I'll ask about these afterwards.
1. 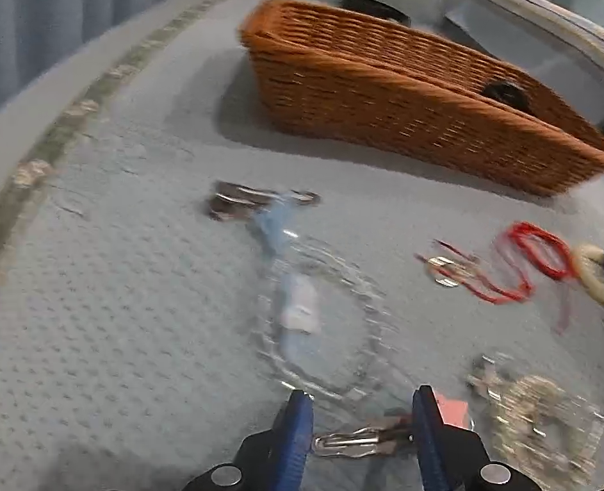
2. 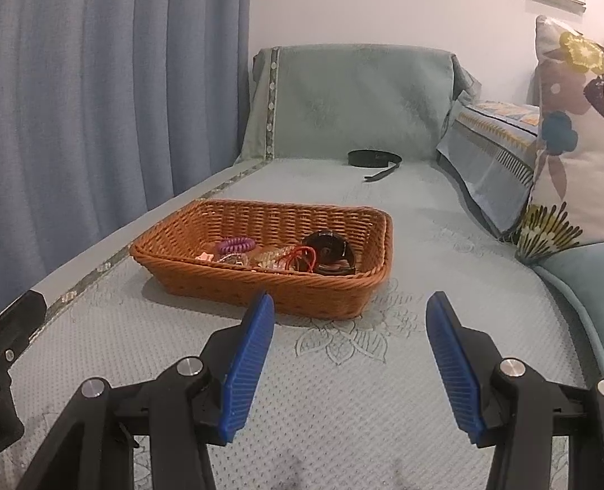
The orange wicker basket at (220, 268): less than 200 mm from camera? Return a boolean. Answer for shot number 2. False
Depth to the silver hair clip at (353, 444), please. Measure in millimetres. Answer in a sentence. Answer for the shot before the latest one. The range from the camera to the silver hair clip at (353, 444) is 114 mm.
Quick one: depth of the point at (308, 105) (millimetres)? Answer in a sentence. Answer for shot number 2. The z-distance from the camera to the point at (308, 105) is 1216 mm.
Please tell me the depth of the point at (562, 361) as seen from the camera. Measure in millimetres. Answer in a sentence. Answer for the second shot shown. The point at (562, 361) sits 258 mm from the camera.
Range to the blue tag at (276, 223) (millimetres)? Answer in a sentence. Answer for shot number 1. The camera sees the blue tag at (276, 223) at a depth of 180 mm.
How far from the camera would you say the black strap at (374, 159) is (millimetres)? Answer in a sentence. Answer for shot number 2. Seen from the camera, the black strap at (374, 159) lies at a depth of 1100 mm.
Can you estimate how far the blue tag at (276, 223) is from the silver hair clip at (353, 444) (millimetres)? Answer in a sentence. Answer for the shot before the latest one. As the crow flies, the silver hair clip at (353, 444) to the blue tag at (276, 223) is 103 mm.
